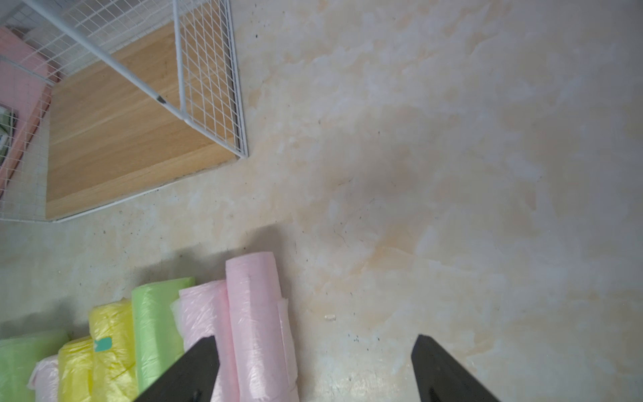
Operator: Sliding the green roll located at <157, 338> straight sideways out of the frame, which way is the shorter trip, left or right? Return JSON.
Robot: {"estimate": "left"}
Operator: If the gripper was sweeping rightward in the camera view to line up with the separate pink roll located at <264, 346> and stopped now, which describes its error, stopped short or overshot? Return JSON.
Robot: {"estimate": "overshot"}
Operator: After turning the image 90 degrees clockwise, is the separate pink roll located at <264, 346> above or below the yellow roll located at <110, 317>? Return JSON.
Robot: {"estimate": "below"}
